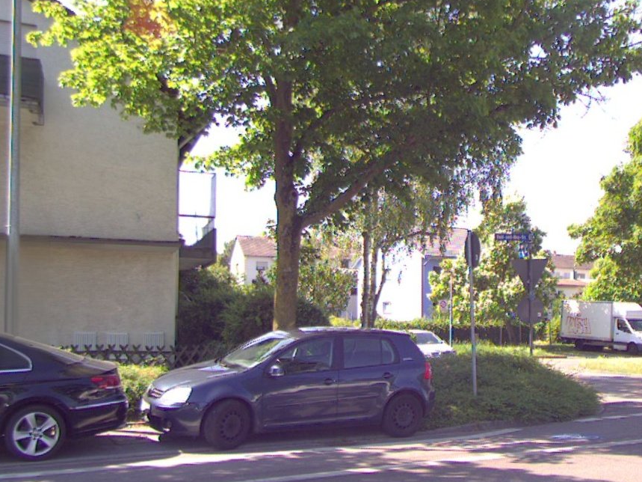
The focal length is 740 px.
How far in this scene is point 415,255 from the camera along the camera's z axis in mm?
59496

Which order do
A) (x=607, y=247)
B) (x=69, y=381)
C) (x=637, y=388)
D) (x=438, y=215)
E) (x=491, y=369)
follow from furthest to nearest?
(x=607, y=247) → (x=438, y=215) → (x=637, y=388) → (x=491, y=369) → (x=69, y=381)

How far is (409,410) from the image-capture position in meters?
10.4

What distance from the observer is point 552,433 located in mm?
9552

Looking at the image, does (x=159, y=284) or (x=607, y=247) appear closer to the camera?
(x=159, y=284)

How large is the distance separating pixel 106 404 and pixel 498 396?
615 centimetres

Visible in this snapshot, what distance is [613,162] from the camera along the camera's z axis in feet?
89.7

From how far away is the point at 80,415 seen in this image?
8.78m

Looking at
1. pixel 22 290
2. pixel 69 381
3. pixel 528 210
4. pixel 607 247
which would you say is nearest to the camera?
pixel 69 381

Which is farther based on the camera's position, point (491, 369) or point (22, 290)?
point (22, 290)

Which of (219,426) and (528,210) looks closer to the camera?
(219,426)

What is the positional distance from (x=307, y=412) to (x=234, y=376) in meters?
1.11

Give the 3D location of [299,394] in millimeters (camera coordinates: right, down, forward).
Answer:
(-270, 1954, 9664)

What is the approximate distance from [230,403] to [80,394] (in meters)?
1.76

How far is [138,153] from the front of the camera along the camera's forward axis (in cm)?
1885

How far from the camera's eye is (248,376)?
9.54m

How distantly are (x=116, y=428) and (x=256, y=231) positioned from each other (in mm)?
5414

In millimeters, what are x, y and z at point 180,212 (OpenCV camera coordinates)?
(-3690, -709, 20133)

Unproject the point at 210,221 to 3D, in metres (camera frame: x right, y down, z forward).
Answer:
(-2.95, -0.48, 20.42)

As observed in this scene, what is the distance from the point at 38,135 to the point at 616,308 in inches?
1410

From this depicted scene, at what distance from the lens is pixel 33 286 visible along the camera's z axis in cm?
1789

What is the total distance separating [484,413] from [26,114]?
12.6 m

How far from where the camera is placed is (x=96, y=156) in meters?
18.6
